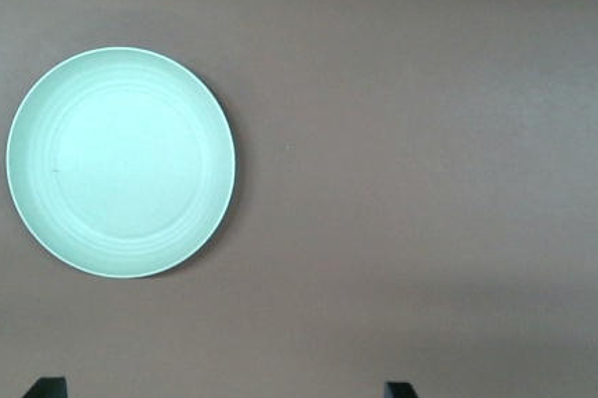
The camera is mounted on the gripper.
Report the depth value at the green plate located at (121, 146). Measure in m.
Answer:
Somewhere near 0.545 m.
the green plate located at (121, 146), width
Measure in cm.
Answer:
22.9 cm, roughly.
